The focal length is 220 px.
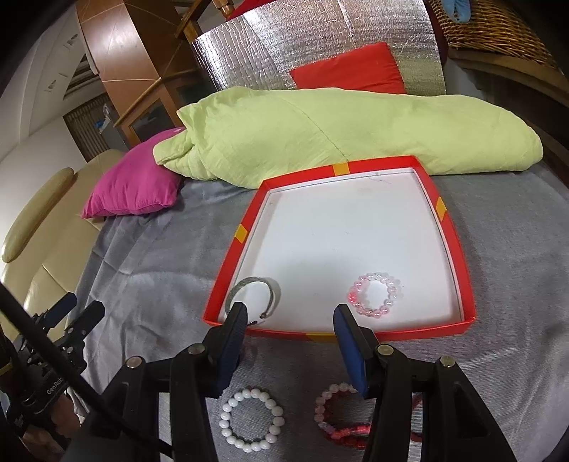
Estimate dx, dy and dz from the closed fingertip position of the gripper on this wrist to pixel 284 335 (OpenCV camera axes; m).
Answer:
(-0.004, 0.040, 0.057)

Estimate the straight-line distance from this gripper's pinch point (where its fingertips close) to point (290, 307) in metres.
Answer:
0.096

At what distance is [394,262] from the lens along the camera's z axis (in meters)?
0.207

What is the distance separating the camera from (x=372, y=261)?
0.717 ft

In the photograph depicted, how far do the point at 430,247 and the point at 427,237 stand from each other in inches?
0.57

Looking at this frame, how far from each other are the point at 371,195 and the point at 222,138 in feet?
0.973

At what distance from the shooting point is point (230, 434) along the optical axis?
145mm

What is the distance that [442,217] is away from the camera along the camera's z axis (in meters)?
0.201

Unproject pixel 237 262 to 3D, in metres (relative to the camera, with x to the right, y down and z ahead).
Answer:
(-0.069, 0.016, 0.293)

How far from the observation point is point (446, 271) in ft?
0.579

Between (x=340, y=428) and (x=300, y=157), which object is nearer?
(x=340, y=428)

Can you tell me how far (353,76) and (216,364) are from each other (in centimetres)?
87.9

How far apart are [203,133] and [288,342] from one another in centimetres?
43.1

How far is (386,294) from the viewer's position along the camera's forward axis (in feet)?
0.620

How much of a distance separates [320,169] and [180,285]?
295 mm

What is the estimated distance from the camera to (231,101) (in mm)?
439

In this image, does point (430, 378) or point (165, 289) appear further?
point (165, 289)

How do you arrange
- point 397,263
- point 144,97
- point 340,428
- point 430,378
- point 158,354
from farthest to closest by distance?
1. point 144,97
2. point 158,354
3. point 397,263
4. point 340,428
5. point 430,378

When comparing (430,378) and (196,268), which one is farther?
(196,268)

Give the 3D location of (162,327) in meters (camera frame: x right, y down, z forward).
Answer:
(-0.186, 0.114, 0.269)

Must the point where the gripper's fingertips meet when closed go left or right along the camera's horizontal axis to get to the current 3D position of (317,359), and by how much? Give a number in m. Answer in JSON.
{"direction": "right", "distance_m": 0.025}

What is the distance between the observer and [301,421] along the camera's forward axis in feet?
0.465

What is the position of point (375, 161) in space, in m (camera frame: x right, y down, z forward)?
(0.136, -0.139, 0.302)

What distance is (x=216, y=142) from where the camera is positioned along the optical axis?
378mm

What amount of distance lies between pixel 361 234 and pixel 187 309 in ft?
0.831

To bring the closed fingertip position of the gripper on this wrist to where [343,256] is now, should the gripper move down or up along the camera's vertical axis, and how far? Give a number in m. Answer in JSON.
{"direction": "up", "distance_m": 0.030}

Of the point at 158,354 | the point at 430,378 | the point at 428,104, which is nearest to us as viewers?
the point at 430,378
